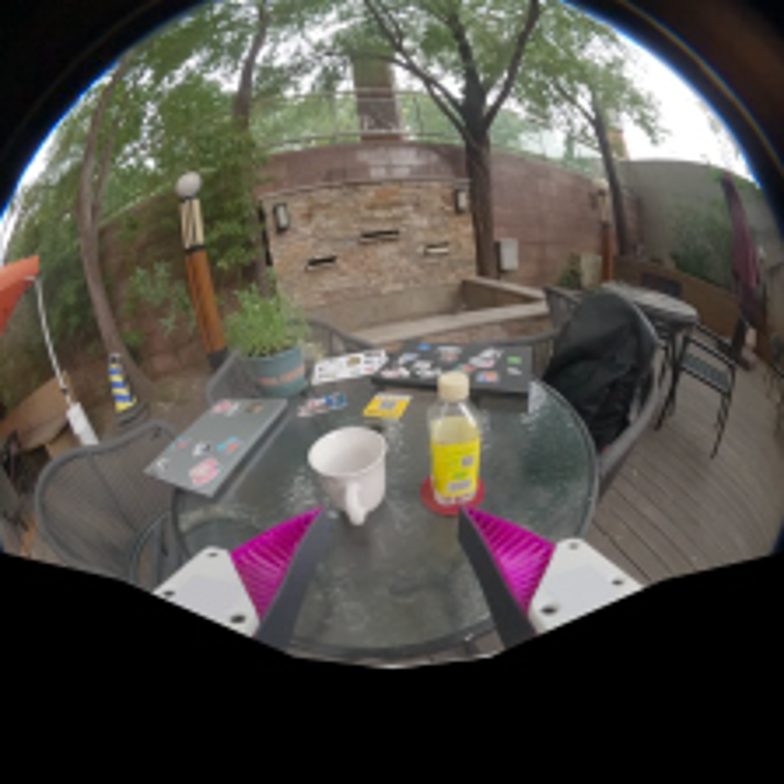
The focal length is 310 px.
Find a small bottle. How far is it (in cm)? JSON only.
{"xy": [453, 421], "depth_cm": 33.7}
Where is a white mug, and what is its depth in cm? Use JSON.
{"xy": [348, 463], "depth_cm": 42.3}
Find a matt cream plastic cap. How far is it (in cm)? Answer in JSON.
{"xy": [453, 386], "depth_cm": 32.8}
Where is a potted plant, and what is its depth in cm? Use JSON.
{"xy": [267, 330], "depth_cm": 70.7}
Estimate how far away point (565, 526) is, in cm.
31.4
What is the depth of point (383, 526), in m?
0.365
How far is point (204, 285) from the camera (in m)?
2.154
